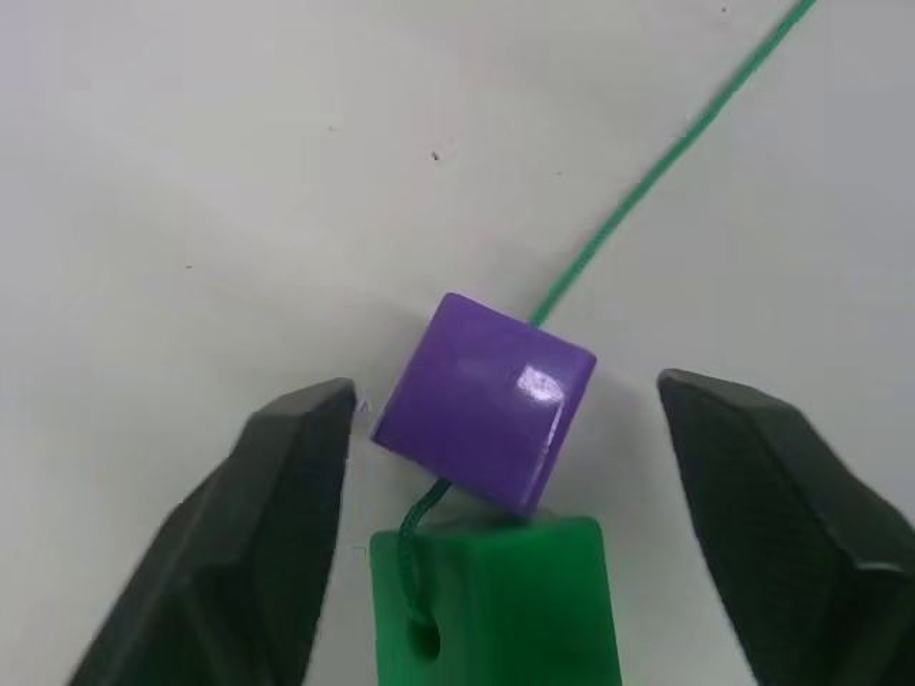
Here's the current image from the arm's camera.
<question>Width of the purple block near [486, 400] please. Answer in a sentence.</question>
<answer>The real width of the purple block near [486, 400] is roughly 2.9 cm.</answer>
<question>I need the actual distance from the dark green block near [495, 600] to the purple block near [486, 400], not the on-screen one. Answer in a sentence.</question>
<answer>Taking depth into account, the dark green block near [495, 600] and the purple block near [486, 400] are 3.1 cm apart.</answer>
